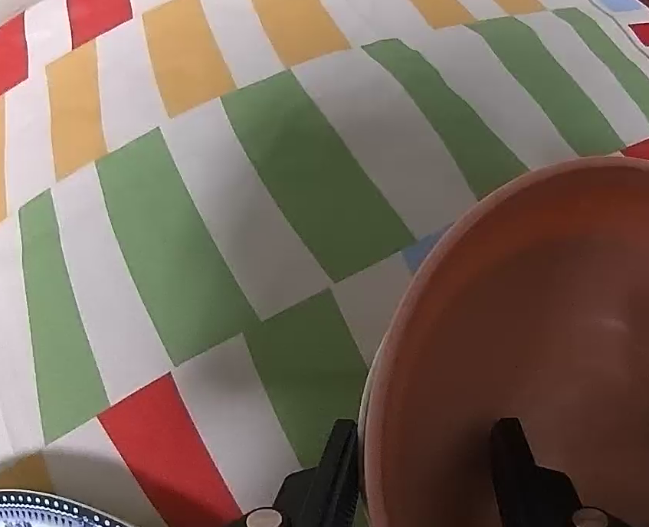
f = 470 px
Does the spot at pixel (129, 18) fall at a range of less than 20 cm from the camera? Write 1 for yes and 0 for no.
0

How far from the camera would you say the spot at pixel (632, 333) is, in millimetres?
about 116 mm

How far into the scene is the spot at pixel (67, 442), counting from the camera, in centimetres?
about 15.5 cm

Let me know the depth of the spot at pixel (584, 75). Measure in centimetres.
about 22.6 cm

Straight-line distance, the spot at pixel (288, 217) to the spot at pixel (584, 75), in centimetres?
about 18.7 cm

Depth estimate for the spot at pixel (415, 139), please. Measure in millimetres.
about 202 mm

